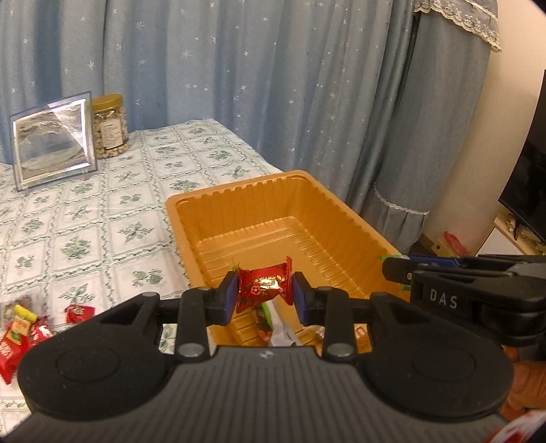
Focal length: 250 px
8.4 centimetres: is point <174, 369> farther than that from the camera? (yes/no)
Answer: No.
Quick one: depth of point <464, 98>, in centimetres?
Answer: 78 centimetres.
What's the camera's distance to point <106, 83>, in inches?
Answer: 21 inches.
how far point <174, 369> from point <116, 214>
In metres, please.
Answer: 0.37 metres.
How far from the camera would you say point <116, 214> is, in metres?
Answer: 0.36 metres.
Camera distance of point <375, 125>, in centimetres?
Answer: 114 centimetres.
